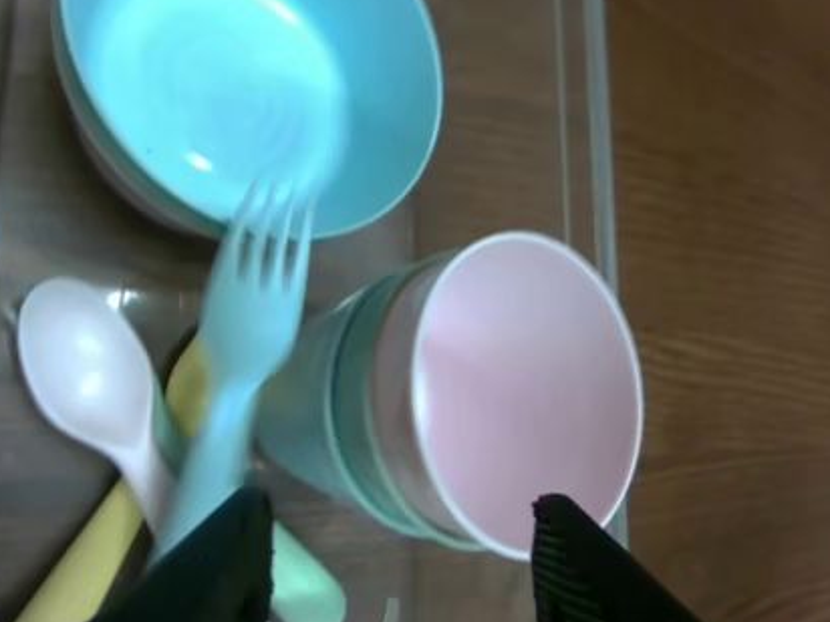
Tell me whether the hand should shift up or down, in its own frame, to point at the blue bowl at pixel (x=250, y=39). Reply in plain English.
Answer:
To aim directly at the blue bowl at pixel (x=250, y=39), the end effector must shift, in its own frame, up.
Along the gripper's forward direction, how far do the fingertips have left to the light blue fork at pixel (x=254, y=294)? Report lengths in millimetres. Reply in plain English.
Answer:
To be level with the light blue fork at pixel (x=254, y=294), the gripper must still advance 96 mm.
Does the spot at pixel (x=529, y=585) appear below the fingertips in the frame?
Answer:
Yes.
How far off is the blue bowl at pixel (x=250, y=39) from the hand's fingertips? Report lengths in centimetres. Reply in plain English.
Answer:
The blue bowl at pixel (x=250, y=39) is located 19.4 cm from the end effector's fingertips.
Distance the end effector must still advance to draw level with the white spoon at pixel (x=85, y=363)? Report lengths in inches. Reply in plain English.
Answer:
Along where the gripper points, the separation between its tips and the white spoon at pixel (x=85, y=363) is 3.7 in.
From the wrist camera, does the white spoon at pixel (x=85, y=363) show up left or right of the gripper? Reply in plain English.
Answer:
From the hand's current position, the white spoon at pixel (x=85, y=363) is to the left.
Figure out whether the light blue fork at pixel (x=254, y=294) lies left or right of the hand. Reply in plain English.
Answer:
To reach the light blue fork at pixel (x=254, y=294), the hand has to go left.
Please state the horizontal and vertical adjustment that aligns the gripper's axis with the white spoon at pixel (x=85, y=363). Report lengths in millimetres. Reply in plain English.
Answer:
In the gripper frame, pointing the fingers straight at the white spoon at pixel (x=85, y=363) calls for a shift of 96 mm left and 35 mm down.
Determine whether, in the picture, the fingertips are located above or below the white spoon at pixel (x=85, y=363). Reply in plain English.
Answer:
The fingertips appear below the white spoon at pixel (x=85, y=363) in the picture.
